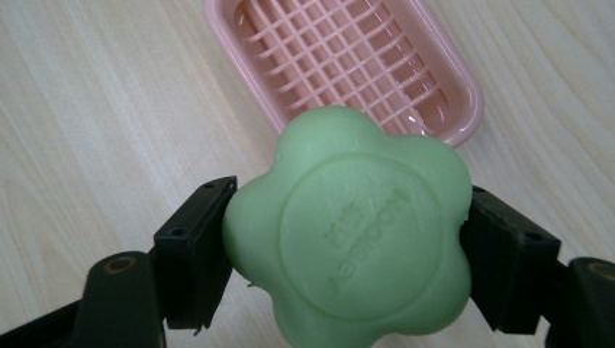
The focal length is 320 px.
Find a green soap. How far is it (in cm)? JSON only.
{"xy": [343, 224], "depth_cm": 6.8}
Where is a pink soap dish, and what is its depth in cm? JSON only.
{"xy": [361, 54], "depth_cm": 15.2}
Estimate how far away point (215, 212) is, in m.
0.08
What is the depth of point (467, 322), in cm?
15.9
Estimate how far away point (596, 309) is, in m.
0.05
